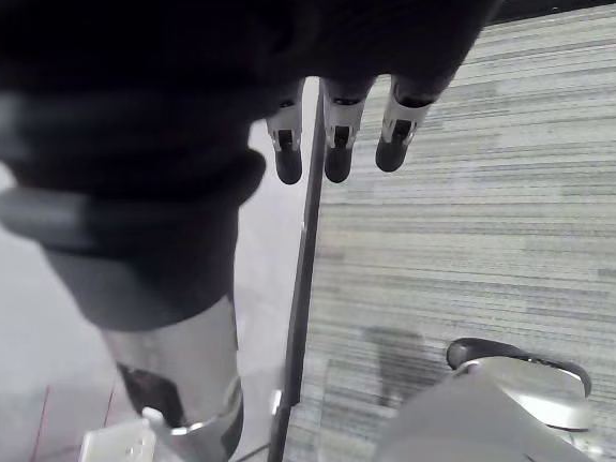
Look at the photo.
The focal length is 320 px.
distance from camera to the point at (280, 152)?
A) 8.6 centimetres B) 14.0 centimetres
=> B
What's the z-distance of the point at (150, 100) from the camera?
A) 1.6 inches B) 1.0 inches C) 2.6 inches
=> A
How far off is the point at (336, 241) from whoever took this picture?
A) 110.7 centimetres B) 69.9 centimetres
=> B
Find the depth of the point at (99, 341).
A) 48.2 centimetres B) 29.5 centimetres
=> B
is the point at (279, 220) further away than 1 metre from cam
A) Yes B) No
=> B
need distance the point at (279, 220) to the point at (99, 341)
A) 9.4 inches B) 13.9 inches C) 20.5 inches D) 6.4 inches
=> B
